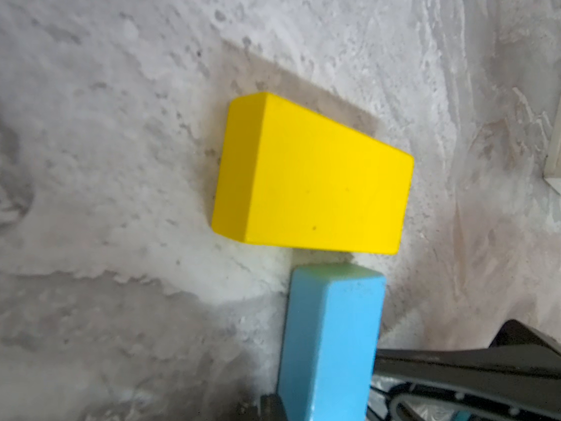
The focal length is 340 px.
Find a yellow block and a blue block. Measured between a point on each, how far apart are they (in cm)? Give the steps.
Yellow block: pixel (313, 184), depth ≈ 8.0 cm
Blue block: pixel (336, 299), depth ≈ 8.8 cm
Gap in the image plane ≈ 2.8 cm
Depth gap = 8.8 - 8.0 = 0.8 cm
Total distance = √(gap in the image plane² + depth gap²) = √(2.8² + 0.8²) = 2.9 cm
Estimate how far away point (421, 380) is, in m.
0.117
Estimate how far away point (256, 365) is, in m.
0.097
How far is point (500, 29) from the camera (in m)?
0.158
